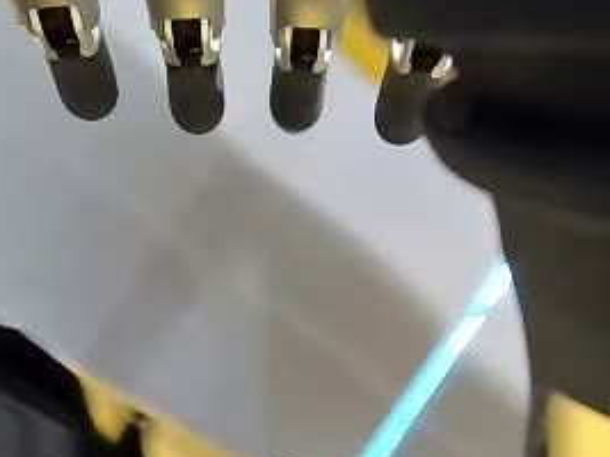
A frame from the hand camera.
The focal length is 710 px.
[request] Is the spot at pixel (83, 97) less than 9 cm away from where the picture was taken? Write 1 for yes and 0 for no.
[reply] 0
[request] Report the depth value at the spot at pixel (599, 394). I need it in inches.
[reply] roughly 2.7 in
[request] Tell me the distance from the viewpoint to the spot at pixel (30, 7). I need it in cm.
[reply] roughly 14.2 cm
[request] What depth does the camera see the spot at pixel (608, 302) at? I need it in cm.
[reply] roughly 6.4 cm
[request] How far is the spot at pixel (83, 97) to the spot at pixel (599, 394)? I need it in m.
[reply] roughly 0.142 m
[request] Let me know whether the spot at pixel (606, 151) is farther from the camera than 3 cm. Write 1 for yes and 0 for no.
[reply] 1
